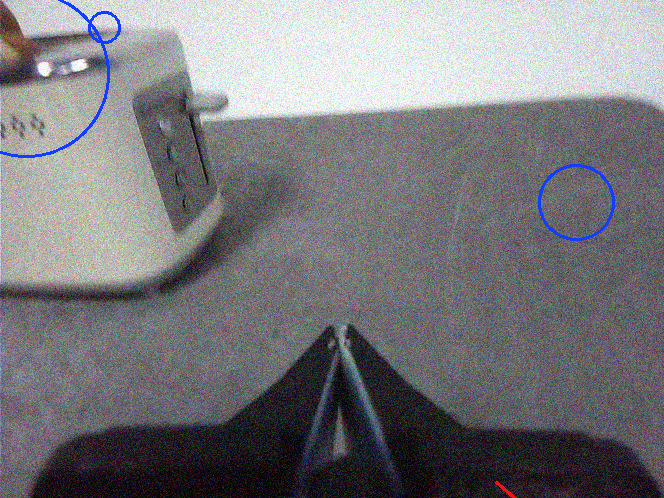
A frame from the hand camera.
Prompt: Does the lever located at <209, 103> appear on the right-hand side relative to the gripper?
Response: no

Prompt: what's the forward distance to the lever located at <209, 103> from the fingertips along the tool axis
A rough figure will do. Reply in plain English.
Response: Approx. 0.27 m.

